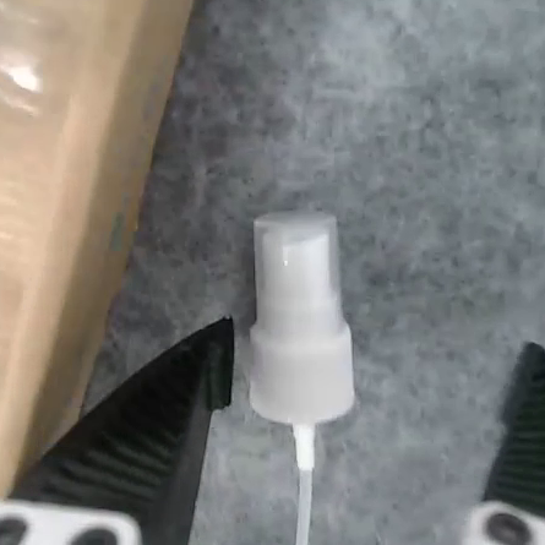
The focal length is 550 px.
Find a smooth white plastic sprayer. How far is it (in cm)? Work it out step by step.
Pixel: (300, 336)
Opposite edges: (250, 379), (352, 379)
Apparent size = 352 - 250 = 102 px
Actual size ≈ 2.3 cm
Distance from the camera = focal length × actual size / apparent size = 550 × 2.3 / 102 = 12.4 cm
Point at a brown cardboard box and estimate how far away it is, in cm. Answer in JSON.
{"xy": [12, 207], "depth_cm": 12.3}
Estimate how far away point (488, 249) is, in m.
0.133
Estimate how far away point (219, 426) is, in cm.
13.9
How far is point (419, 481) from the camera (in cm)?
14.3
